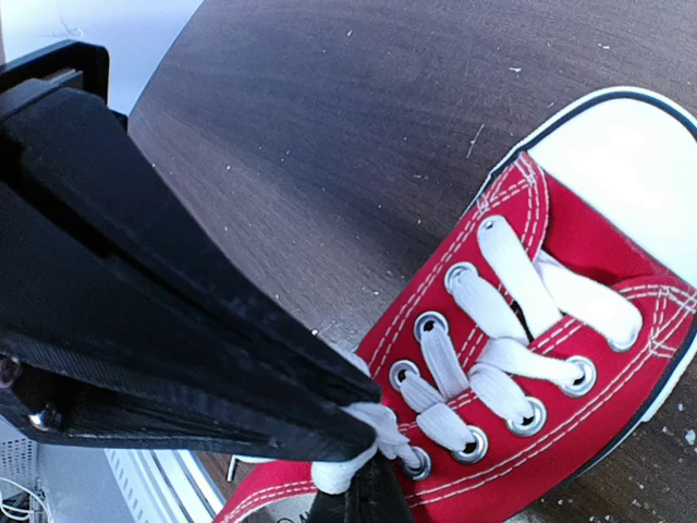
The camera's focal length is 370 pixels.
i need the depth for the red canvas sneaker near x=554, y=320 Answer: about 8.2 centimeters
